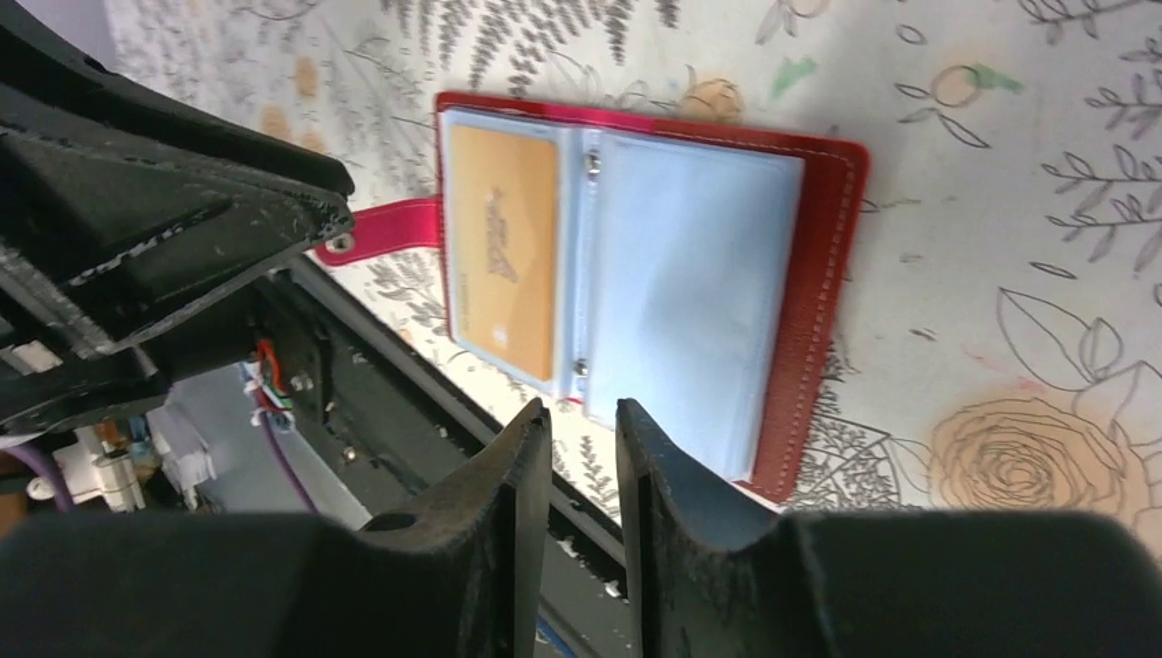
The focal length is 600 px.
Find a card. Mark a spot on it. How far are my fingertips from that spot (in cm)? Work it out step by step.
Where the fingertips would meet: at (583, 408), depth: about 14.9 cm
Card: at (502, 184), depth: about 20.3 cm
Forward = object depth - fingertip depth = 20.3 - 14.9 = 5.4 cm
Right of the fingertips: about -2.8 cm
Down from the fingertips: about -7.0 cm
Distance = sqrt(forward^2 + right^2 + down^2) = sqrt(5.4^2 + (-2.8)^2 + (-7.0)^2) = 9.3 cm
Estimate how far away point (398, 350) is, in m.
0.31
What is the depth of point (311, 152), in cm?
20.5
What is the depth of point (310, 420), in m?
0.41
